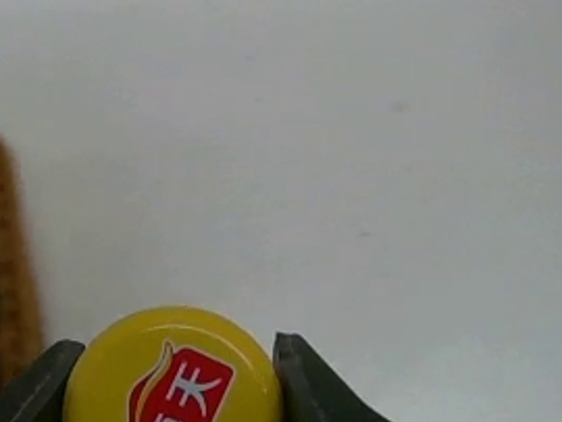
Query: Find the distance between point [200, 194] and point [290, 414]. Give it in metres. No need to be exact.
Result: Estimated: 0.36 metres.
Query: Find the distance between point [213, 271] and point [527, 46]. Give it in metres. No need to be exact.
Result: Estimated: 0.25 metres.
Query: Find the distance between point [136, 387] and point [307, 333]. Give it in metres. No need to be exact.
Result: Estimated: 0.32 metres.
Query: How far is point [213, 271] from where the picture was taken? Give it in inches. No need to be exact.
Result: Close to 17 inches.
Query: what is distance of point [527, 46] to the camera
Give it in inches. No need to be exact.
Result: I'd estimate 21 inches.
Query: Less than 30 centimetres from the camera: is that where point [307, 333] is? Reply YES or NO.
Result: NO
